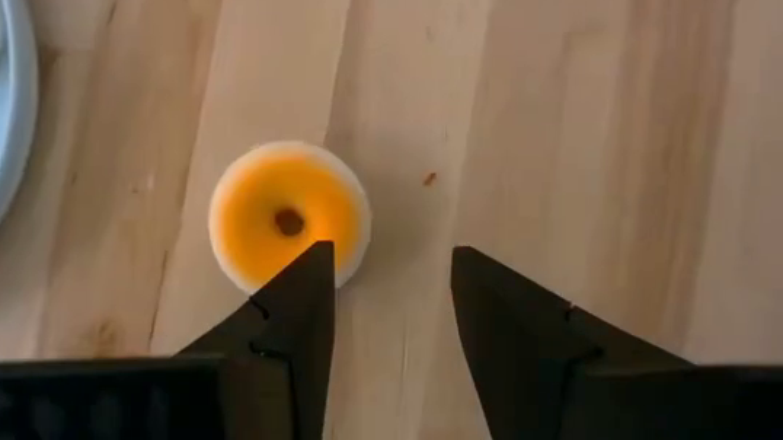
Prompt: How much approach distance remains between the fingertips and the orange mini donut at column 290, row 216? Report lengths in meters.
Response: 0.040

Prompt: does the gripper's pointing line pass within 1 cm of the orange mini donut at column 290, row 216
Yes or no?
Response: No

